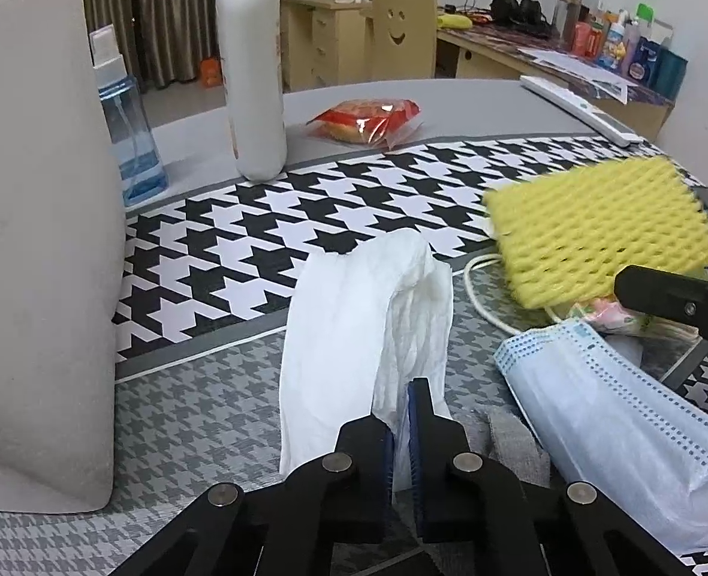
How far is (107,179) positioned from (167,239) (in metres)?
0.055

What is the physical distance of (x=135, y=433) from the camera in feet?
0.415

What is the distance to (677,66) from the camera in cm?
57.7

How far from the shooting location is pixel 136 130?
20.5 cm

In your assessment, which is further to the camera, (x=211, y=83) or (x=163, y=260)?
(x=211, y=83)

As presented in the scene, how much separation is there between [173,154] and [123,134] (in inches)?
3.16

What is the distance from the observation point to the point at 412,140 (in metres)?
0.282

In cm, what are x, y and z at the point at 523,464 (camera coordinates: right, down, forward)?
(5.1, 5.5, 9.6)

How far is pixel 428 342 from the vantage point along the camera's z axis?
12.9 cm

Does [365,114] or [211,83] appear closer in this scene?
[365,114]

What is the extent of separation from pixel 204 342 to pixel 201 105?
2786mm

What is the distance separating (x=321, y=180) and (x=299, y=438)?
173mm

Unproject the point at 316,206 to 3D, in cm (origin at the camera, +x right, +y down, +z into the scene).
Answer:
(-2.3, -4.9, 22.0)

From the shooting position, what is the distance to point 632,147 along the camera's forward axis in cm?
32.4

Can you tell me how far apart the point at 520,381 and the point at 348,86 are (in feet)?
1.211

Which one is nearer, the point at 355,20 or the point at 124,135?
the point at 124,135

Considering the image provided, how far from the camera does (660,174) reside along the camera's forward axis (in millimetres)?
131

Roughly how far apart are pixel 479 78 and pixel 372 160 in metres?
0.689

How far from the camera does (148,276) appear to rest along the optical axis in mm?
184

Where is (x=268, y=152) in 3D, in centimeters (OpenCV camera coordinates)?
(-5.7, -8.7, 22.5)

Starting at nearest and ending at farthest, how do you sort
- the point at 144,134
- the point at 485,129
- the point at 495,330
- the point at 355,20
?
the point at 495,330, the point at 144,134, the point at 485,129, the point at 355,20

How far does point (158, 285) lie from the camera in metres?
0.180

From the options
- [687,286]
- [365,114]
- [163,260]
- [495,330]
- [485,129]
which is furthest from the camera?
[485,129]
